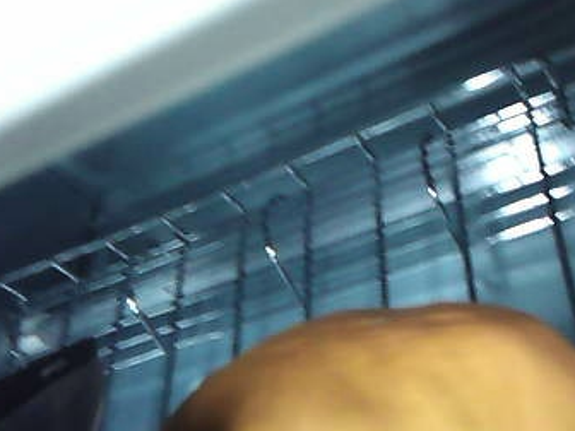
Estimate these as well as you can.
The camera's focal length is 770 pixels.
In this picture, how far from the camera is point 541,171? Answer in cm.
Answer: It's roughly 26.1 centimetres from the lens.
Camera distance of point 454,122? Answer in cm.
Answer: Roughly 27.8 centimetres from the viewpoint.
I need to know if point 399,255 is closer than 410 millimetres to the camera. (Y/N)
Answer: Y.
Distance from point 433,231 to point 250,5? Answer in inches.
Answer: About 8.6 inches apart.
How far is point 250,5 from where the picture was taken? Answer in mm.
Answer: That's 70 millimetres.
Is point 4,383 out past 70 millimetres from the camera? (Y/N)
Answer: Y.
